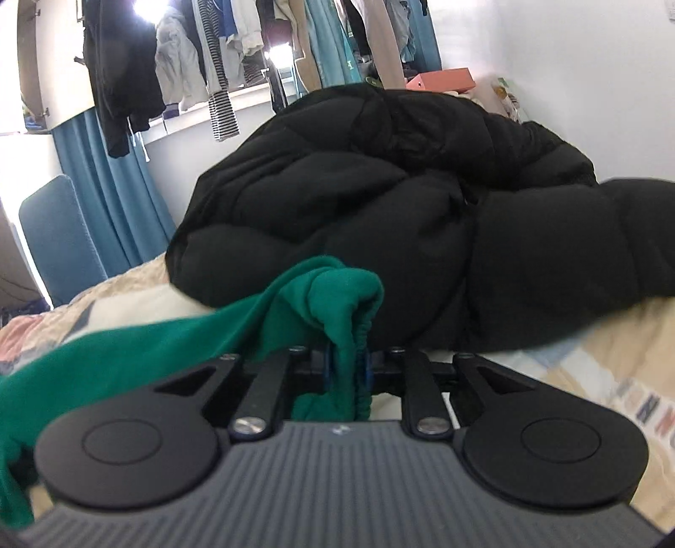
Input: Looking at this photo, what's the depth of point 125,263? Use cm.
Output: 165.1 cm
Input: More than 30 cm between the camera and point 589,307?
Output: no
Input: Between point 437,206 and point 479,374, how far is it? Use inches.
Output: 7.1 in
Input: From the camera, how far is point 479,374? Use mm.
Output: 77 mm
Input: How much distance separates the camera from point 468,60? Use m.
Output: 1.442 m
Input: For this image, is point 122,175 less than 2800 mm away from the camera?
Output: yes
